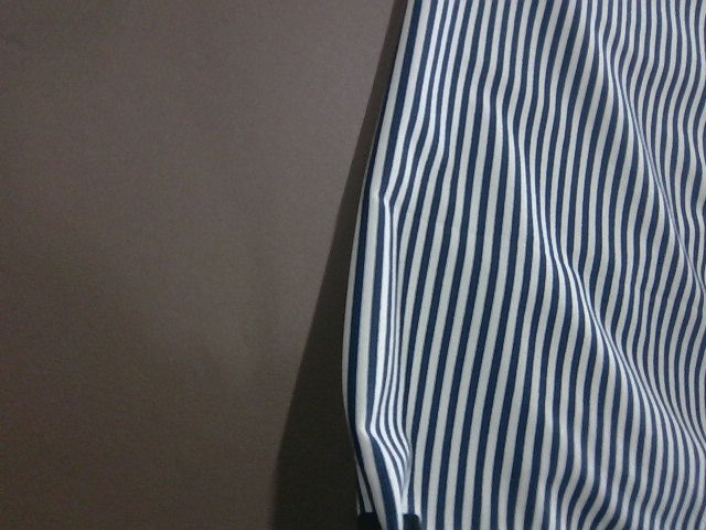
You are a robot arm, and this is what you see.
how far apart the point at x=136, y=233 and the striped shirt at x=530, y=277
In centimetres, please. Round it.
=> Best guess: 14 cm.
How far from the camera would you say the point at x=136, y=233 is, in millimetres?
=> Roughly 156 mm from the viewpoint.
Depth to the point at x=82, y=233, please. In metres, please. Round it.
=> That's 0.15 m.
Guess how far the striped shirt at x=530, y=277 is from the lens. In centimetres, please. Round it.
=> The striped shirt at x=530, y=277 sits about 20 cm away.
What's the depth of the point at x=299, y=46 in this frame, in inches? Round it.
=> Maybe 7 in.
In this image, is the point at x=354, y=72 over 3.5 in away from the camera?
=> Yep
